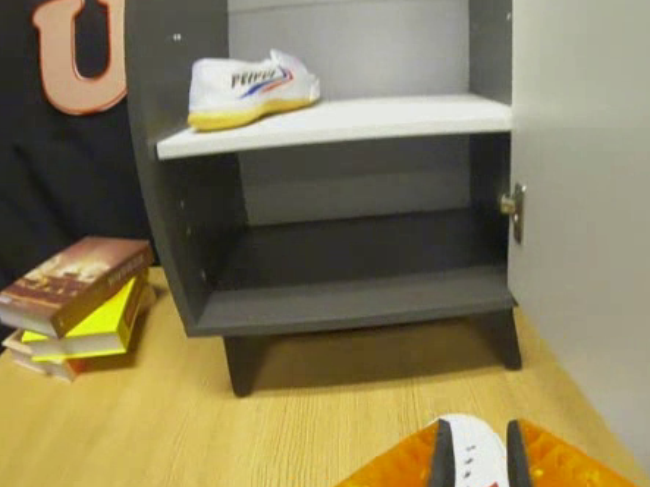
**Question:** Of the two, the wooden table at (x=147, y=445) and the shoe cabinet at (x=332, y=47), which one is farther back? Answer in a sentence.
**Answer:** It would be the shoe cabinet.

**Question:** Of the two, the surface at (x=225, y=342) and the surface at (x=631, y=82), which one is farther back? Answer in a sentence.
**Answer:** It would be the surface at (x=225, y=342).

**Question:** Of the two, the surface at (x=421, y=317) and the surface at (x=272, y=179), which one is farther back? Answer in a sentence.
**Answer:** It would be the surface at (x=272, y=179).

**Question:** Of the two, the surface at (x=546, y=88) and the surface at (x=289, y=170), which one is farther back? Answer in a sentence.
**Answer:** It would be the surface at (x=289, y=170).

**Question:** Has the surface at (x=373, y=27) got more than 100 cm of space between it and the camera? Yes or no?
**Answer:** No

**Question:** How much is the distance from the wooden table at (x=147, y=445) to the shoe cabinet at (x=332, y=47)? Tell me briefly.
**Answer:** roughly 59 cm

